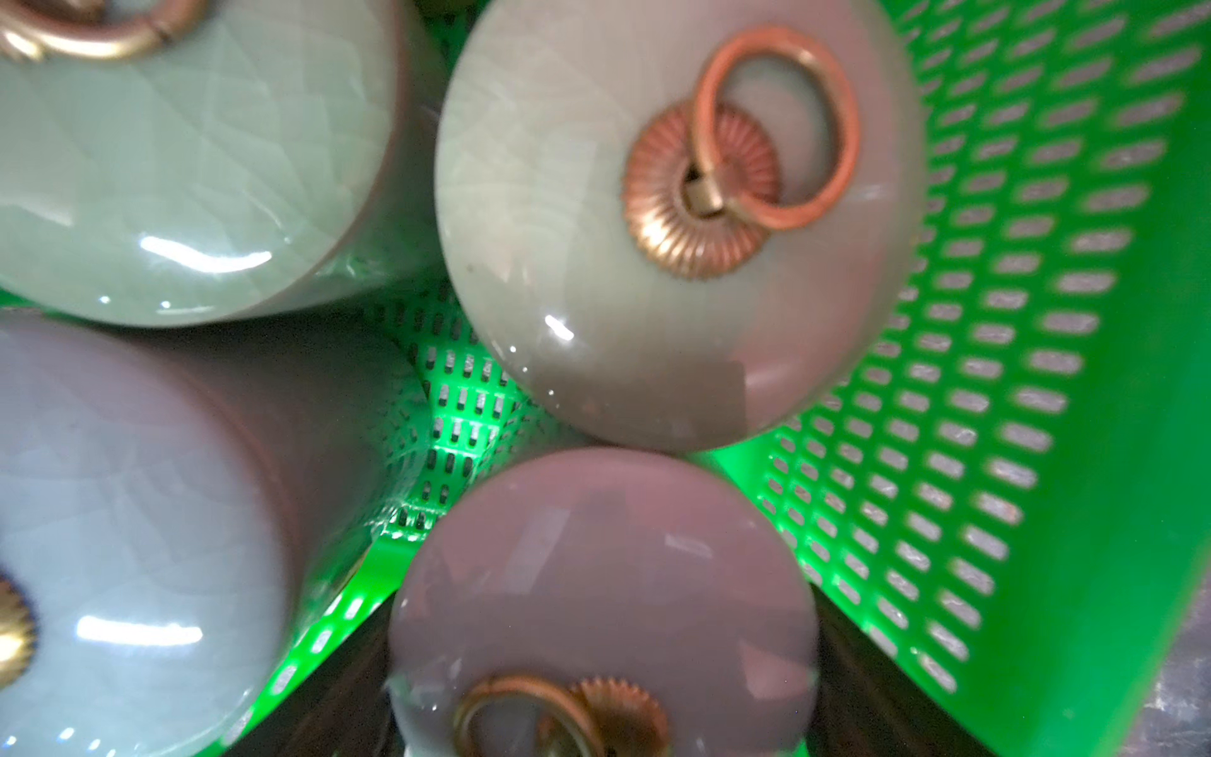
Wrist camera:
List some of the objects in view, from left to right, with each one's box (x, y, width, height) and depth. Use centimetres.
- pale green ceramic jar: [0, 0, 445, 326], 6.5 cm
- green plastic basket: [223, 0, 988, 757], 8.5 cm

